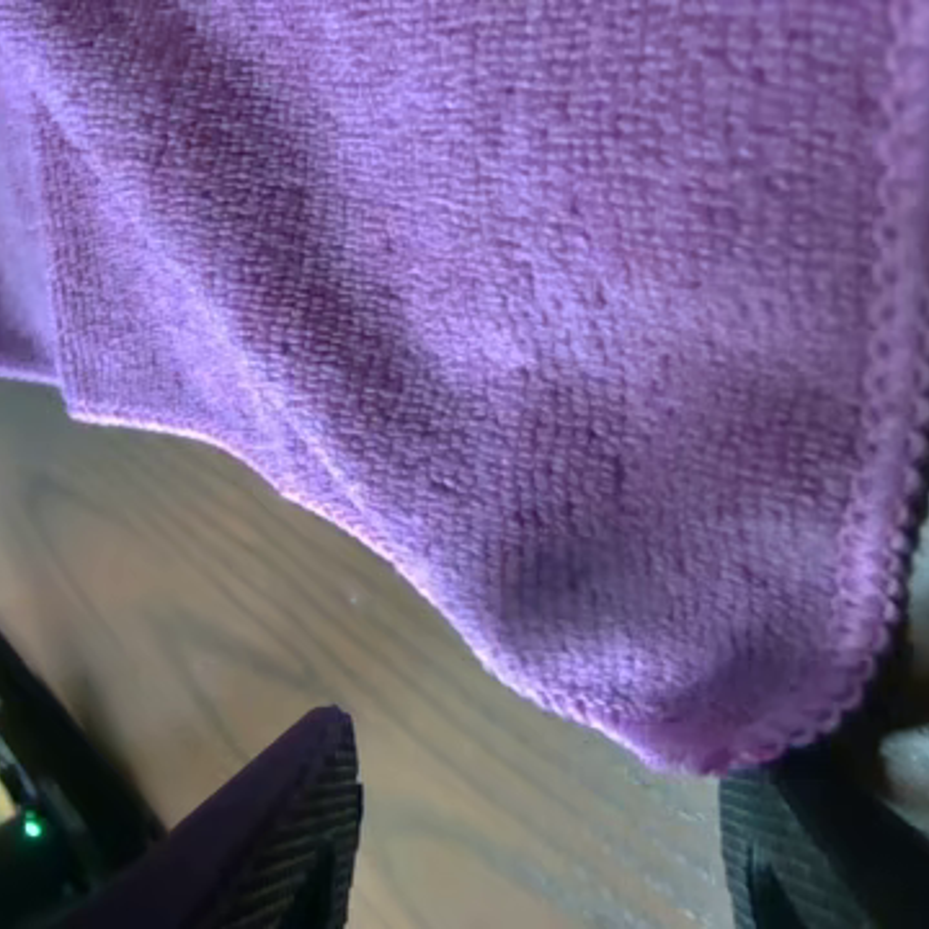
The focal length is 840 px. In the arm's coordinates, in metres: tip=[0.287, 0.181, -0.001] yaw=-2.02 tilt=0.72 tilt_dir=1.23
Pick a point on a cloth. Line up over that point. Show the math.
Cloth: at (481, 254)
Going straight down, the gripper lands at: (587, 719)
Gap right in the image ≈ -0.017 m
Gap up in the image ≈ 0.053 m
Image right, in the arm's axes = (cos(yaw), sin(yaw)) = (cos(-2.02), sin(-2.02)) = (-0.434, -0.901)
Image up, in the arm's axes = (-sin(yaw), cos(yaw)) = (0.901, -0.434)
Move = gap right · image right + gap up · image up = -0.017 · (-0.434, -0.901) + 0.053 · (0.901, -0.434) = (0.055, -0.008) m
New position = tip + move = (0.287, 0.181) + (0.055, -0.008) = (0.342, 0.173) m
Distance to move = √(0.055² + (-0.008)²) = 0.056 m
Already lined up (within 0.02 m)? 0.056 ≥ 0.02, so no
